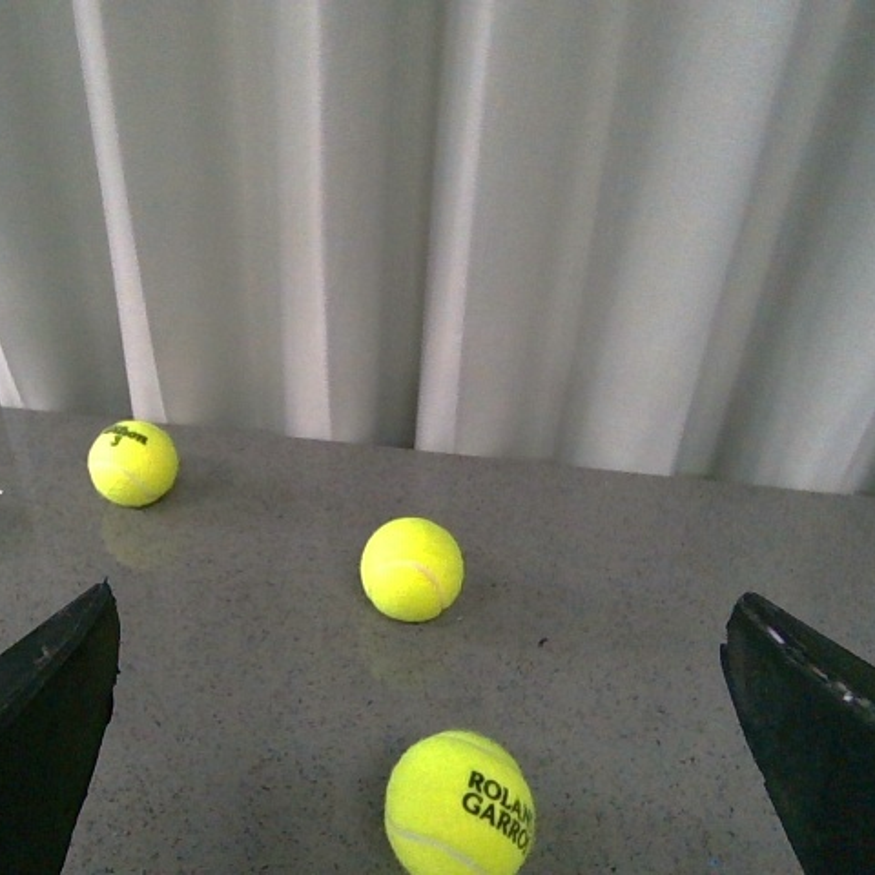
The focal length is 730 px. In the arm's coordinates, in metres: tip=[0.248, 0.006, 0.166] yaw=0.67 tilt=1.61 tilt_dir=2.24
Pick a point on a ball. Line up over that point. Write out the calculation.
Ball: at (460, 802)
Where the gripper would land: below the image
Offset right in the image ≈ 0.036 m
Offset up in the image ≈ 0.128 m
Image right, in the arm's axes = (cos(yaw), sin(yaw)) = (cos(0.67), sin(0.67)) = (0.784, 0.621)
Image up, in the arm's axes = (-sin(yaw), cos(yaw)) = (-0.621, 0.784)
Move = offset right × image right + offset up × image up = 0.036 × (0.784, 0.621) + 0.128 × (-0.621, 0.784) = (-0.051, 0.123) m
New position = tip + move = (0.248, 0.006) + (-0.051, 0.123) = (0.197, 0.129) m
Length of the move = √((-0.051)² + 0.123²) = 0.133 m
Lined up before moving (within 0.02 m)? 0.133 ≥ 0.02, so no
